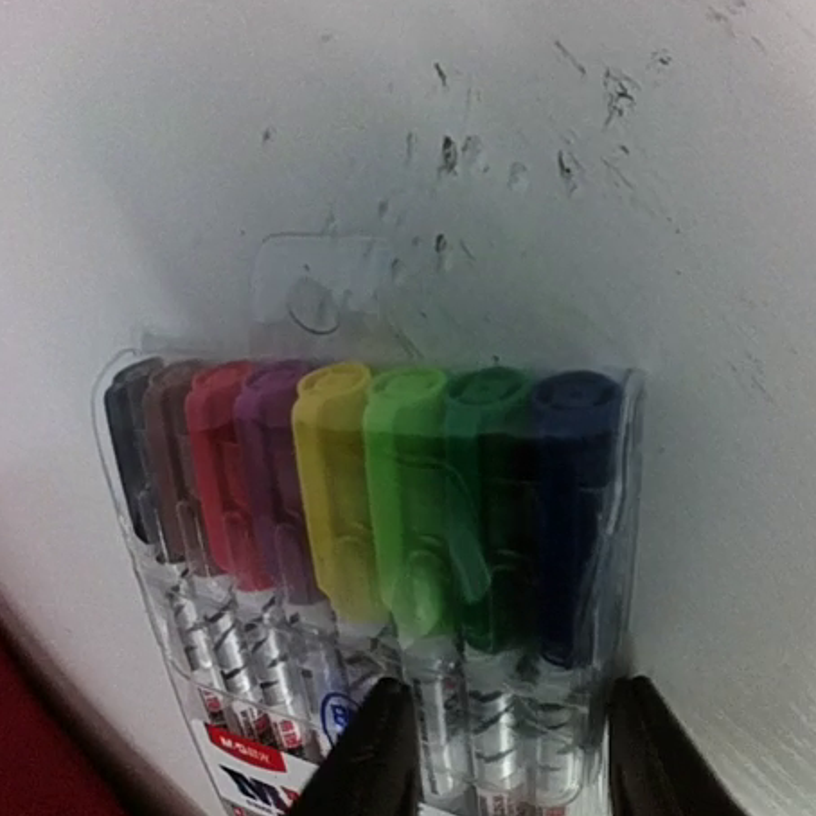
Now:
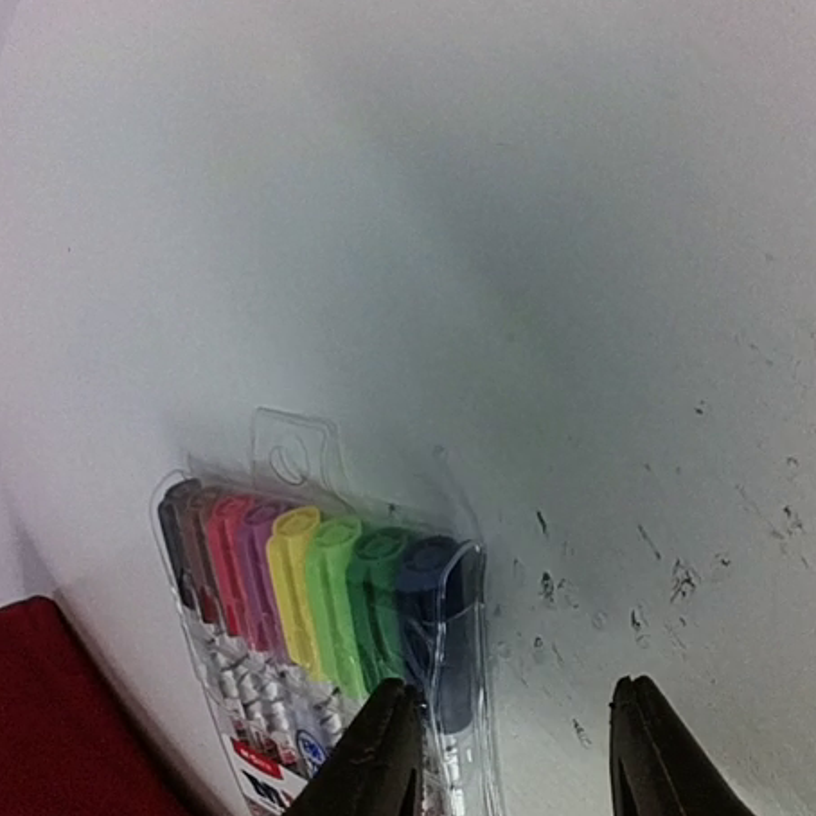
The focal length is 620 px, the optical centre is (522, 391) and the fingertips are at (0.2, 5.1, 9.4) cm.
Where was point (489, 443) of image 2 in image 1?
[380, 9]
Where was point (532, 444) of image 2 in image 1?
out of view
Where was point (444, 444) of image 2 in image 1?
[330, 31]
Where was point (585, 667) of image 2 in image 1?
[503, 261]
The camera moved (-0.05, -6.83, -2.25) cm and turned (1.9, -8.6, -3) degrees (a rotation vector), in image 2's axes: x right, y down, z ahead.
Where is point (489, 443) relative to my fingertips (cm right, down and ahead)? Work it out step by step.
In image 1: (380, 9)
Lens distortion: too large to triangulate
Depth: about 11.1 cm
Right of the camera = (x - centre x) * depth / focal length = (489 - 522) * 11.1 / 620 = -0.6 cm
Down from the camera = (y - centre y) * depth / focal length = (443 - 391) * 11.1 / 620 = 0.9 cm
Offset = (right, down, depth) - fingertips = (-0.6, 0.9, 11.1) - (0.2, 5.1, 9.4) = (-0.8, -4.2, 1.7) cm
Between the fingers? no
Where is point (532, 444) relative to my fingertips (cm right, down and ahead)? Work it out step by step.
In image 1: out of view, so can't triangulate
Depth: about 10.7 cm
Right of the camera = (x - centre x) * depth / focal length = (532 - 522) * 10.7 / 620 = 0.2 cm
Down from the camera = (y - centre y) * depth / focal length = (444 - 391) * 10.7 / 620 = 0.9 cm
Offset = (right, down, depth) - fingertips = (0.2, 0.9, 10.7) - (0.2, 5.1, 9.4) = (0.0, -4.2, 1.3) cm
Between the fingers? no
